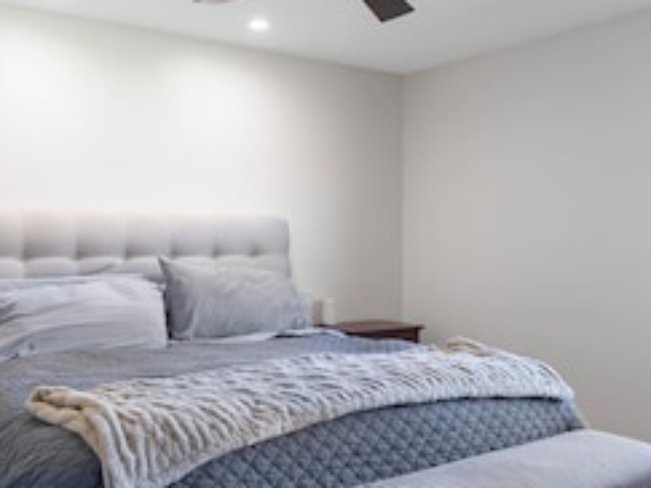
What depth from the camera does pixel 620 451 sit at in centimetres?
231

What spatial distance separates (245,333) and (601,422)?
1954mm

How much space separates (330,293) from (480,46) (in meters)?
1.79

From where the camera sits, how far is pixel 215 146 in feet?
14.2

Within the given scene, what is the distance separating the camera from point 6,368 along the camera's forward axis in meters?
2.74

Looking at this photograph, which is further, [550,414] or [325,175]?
[325,175]

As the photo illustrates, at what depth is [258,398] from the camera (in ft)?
6.53

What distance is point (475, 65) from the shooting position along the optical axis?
468 centimetres

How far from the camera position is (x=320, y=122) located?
4782 millimetres

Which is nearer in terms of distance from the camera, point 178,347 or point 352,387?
point 352,387

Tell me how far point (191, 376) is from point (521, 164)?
8.85 ft

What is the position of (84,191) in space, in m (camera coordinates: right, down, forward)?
(-1.24, -0.27, 3.87)

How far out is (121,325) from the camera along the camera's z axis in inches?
128

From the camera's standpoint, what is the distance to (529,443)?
2371 millimetres

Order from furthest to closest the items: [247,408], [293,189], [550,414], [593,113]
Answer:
[293,189], [593,113], [550,414], [247,408]

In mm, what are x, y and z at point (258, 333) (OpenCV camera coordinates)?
(-326, 445, 3636)

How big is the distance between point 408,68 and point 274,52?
98 centimetres

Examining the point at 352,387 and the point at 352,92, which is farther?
the point at 352,92

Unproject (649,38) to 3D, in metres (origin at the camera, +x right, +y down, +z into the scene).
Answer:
(1.62, -1.02, 3.69)

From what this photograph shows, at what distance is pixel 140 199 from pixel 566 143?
236 cm

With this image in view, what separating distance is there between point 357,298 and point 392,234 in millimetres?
534

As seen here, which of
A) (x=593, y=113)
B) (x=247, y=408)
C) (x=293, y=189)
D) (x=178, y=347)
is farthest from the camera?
(x=293, y=189)

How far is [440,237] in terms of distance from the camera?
4910 mm
